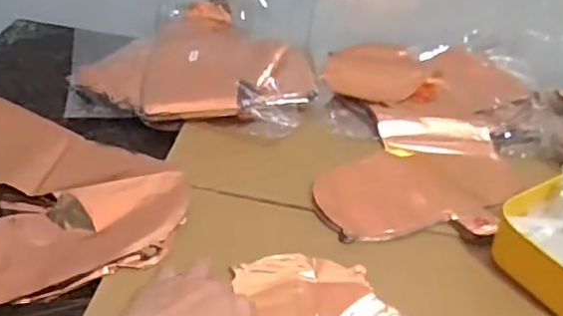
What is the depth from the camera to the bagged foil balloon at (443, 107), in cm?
77.3
